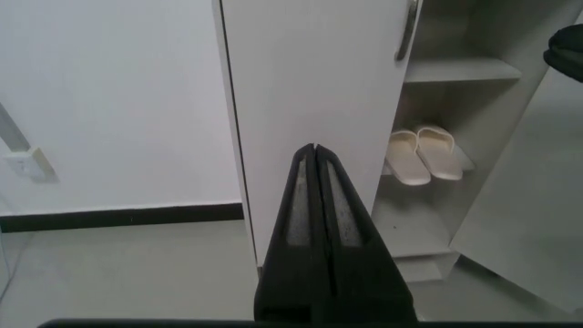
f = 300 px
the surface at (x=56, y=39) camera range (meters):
0.555
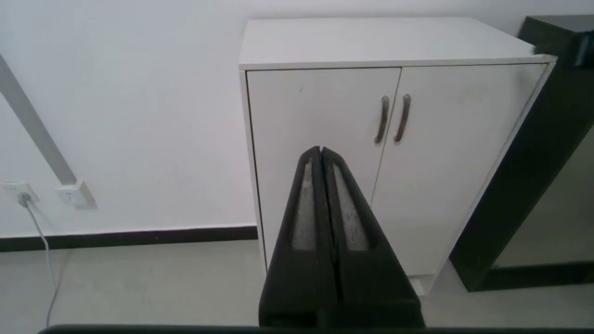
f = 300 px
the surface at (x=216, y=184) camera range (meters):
0.875
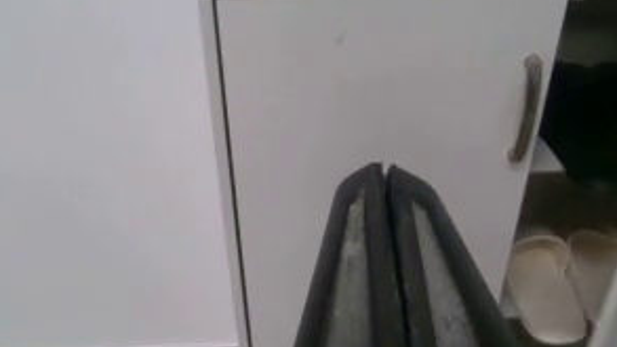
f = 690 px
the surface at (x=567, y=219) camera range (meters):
0.793
